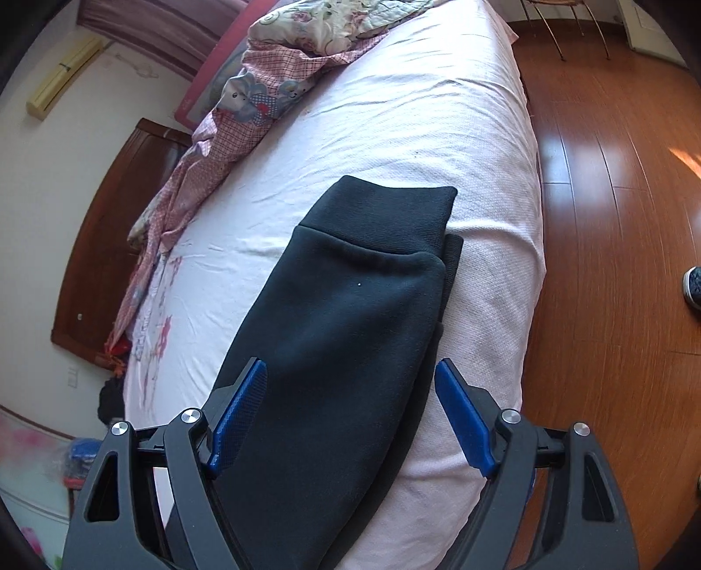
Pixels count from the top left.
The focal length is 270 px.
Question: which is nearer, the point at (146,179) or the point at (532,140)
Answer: The point at (532,140)

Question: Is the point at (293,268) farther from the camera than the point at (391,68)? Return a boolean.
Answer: False

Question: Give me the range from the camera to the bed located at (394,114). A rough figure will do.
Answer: Approx. 22 cm

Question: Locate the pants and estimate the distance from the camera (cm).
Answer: (333,350), 15 cm

